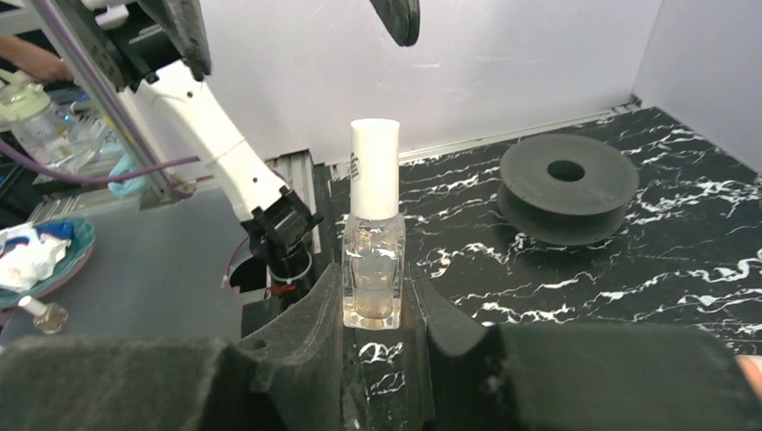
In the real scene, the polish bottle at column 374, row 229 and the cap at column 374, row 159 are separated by 0.023 meters, point to point.
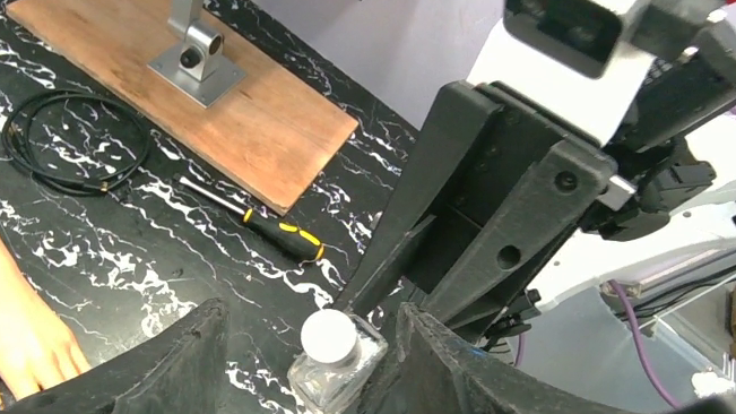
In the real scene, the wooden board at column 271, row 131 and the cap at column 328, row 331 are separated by 0.566 meters, point to point.
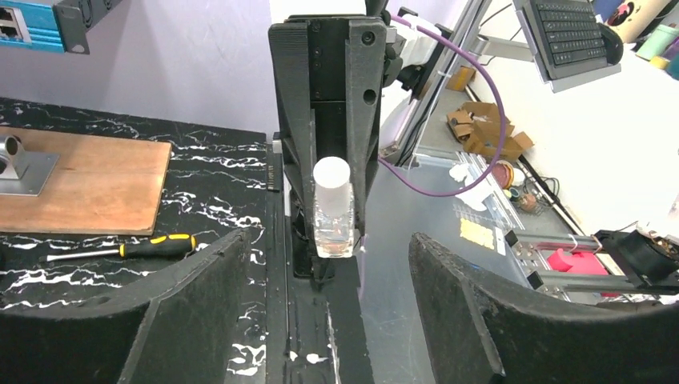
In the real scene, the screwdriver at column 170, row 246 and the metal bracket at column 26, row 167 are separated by 0.281 meters, point to point.
